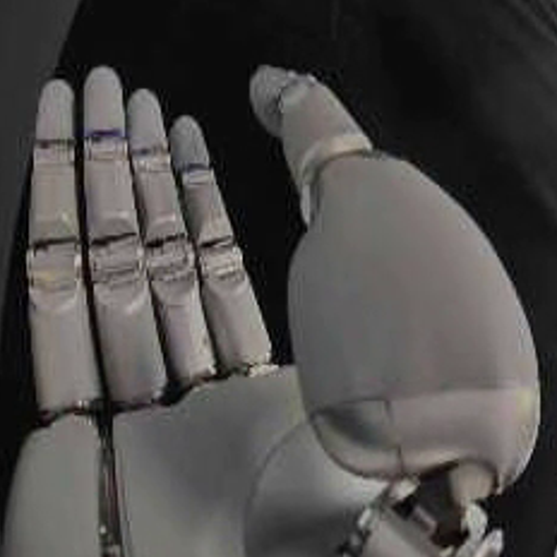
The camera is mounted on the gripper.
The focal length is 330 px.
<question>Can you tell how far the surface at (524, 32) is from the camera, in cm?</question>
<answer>About 85.4 centimeters from the camera.</answer>
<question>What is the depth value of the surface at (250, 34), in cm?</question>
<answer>It's roughly 50.6 centimeters from the lens.</answer>
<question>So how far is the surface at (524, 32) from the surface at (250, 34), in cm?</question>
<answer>Best guess: 111.8 centimeters.</answer>
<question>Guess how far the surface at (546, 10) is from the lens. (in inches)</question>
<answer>That's 35.9 inches.</answer>
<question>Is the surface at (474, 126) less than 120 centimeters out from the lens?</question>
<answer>Yes</answer>
